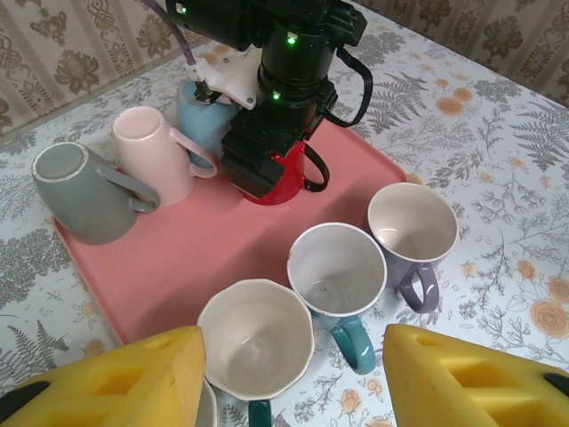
Is the width of the grey mug at (80,187) above 17 cm?
no
Camera distance of the grey mug at (80,187), in cm? Round it.
approx. 33 cm
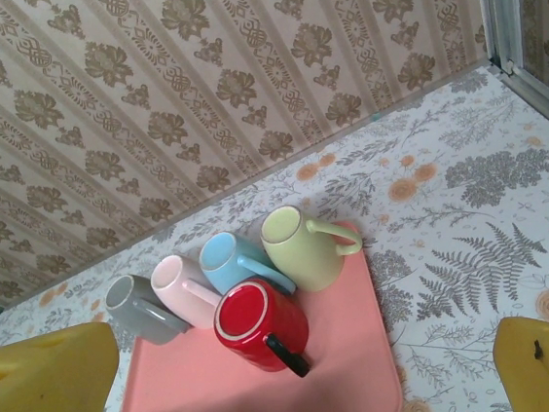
Is the width of the red mug above 9 cm?
yes
Camera distance of the red mug, in cm? Round it.
approx. 40 cm
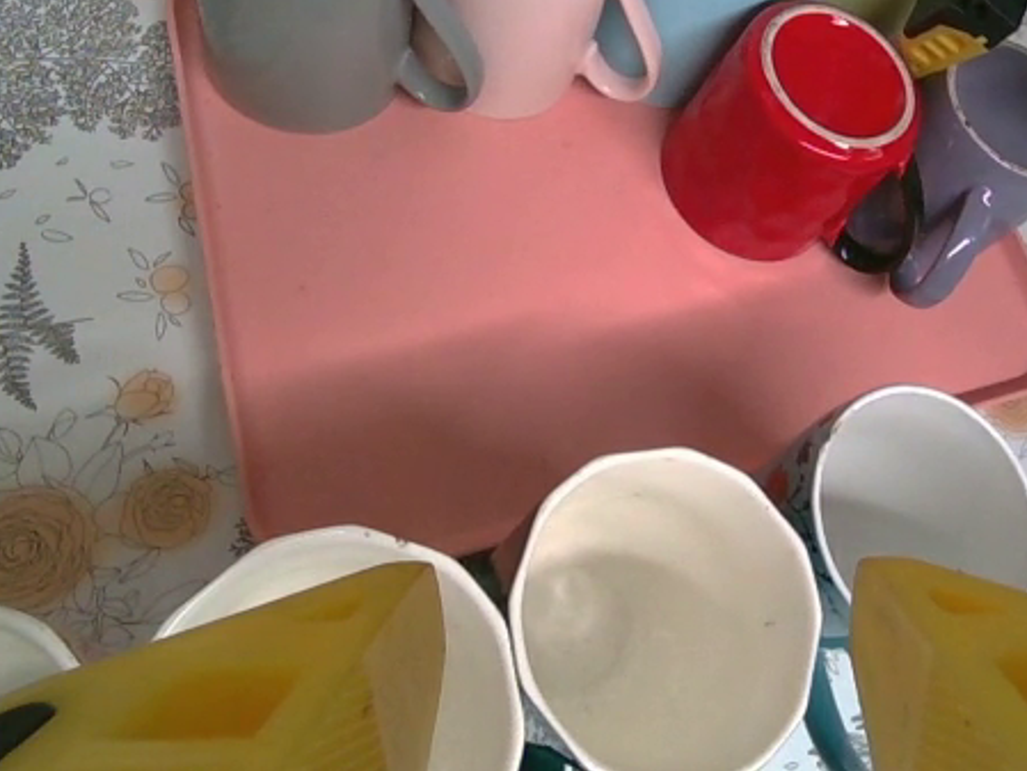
Camera distance of the glossy red ceramic mug at (790,131), in cm? Round it.
approx. 34 cm
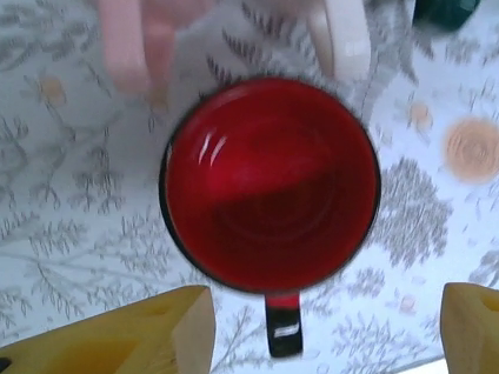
Camera distance of the glossy red ceramic mug, in cm? Round it.
approx. 26 cm
